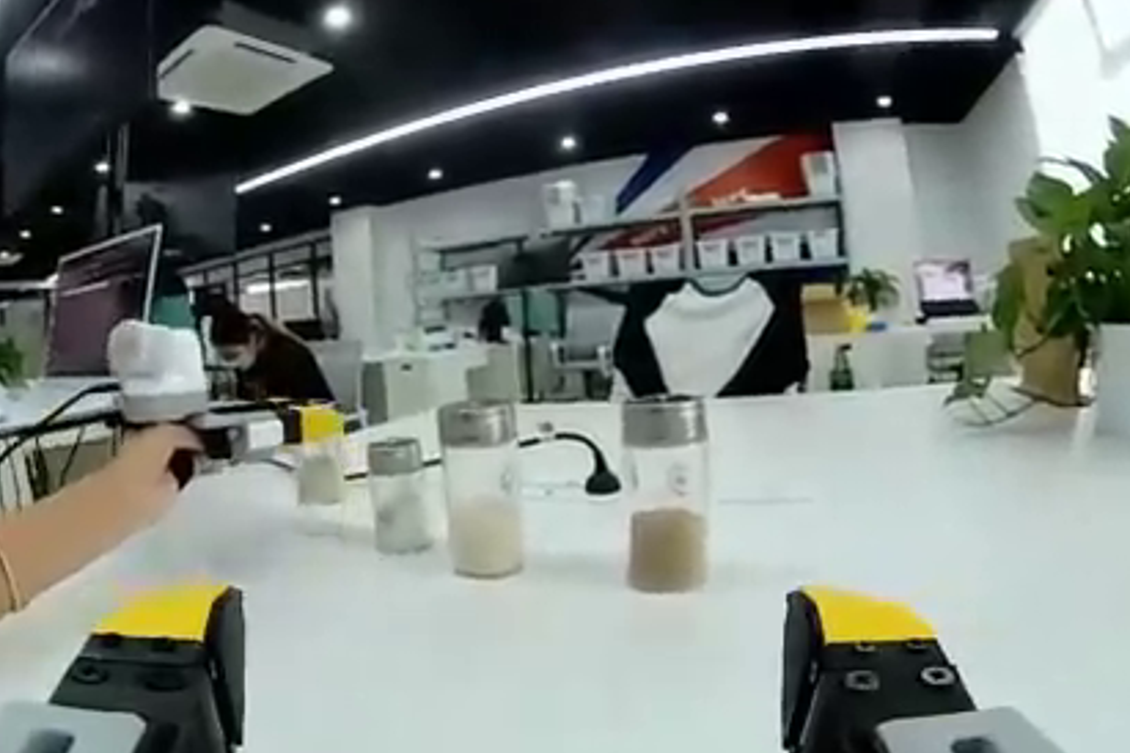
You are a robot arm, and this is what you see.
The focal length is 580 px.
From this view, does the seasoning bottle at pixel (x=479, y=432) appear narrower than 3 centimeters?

Nope.

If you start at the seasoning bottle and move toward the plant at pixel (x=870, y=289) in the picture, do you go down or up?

Up.

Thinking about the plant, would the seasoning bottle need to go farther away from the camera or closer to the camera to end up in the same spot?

Farther.

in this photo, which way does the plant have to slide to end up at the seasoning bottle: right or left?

Left.

